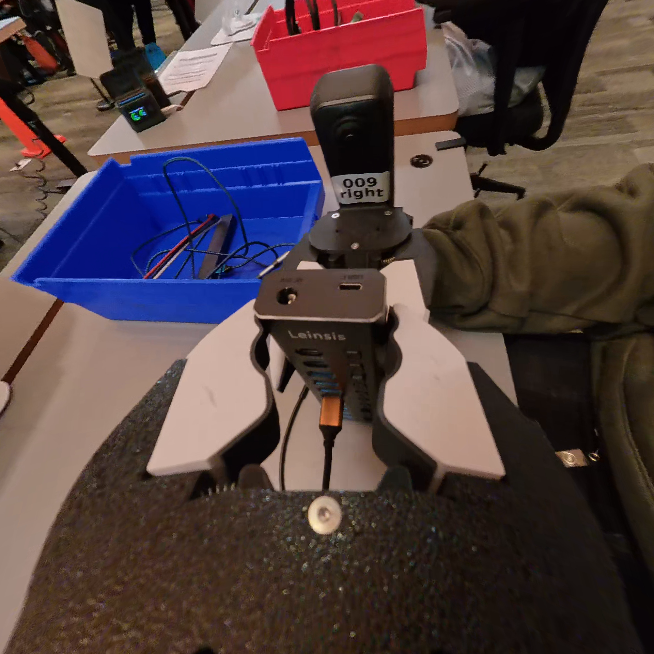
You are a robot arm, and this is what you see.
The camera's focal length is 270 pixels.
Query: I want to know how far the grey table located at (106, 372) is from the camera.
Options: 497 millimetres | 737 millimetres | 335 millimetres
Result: 335 millimetres
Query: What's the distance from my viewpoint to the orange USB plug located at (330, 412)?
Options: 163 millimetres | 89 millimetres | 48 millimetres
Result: 163 millimetres
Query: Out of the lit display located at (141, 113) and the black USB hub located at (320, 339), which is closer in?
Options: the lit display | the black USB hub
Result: the black USB hub
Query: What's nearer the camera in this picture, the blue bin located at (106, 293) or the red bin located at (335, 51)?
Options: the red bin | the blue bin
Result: the blue bin
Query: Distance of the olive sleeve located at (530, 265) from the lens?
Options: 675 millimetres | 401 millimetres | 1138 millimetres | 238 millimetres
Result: 238 millimetres
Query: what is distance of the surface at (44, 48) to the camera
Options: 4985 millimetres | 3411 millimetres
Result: 3411 millimetres
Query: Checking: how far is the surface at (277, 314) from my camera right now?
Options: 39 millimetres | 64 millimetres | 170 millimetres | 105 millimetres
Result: 105 millimetres
